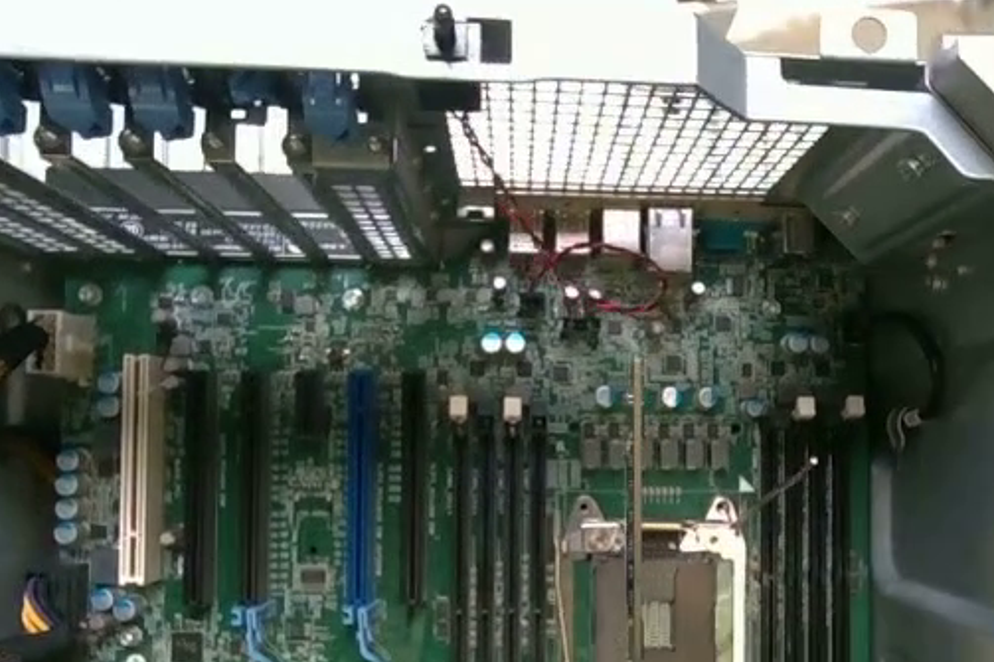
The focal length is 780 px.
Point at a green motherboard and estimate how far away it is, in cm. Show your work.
Pixel: (368, 611)
Edge pixels: (89, 584), (865, 531)
Span in the image = sqrt((865 - 89)**2 + (584 - 531)**2) = 778 px
True span ~ 31.0 cm
Distance from the camera = focal length * true span / span in the image = 780 * 31.0 / 778 = 31.1 cm
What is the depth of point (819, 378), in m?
0.326
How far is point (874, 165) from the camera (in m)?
0.225
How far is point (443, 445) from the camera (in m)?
0.312
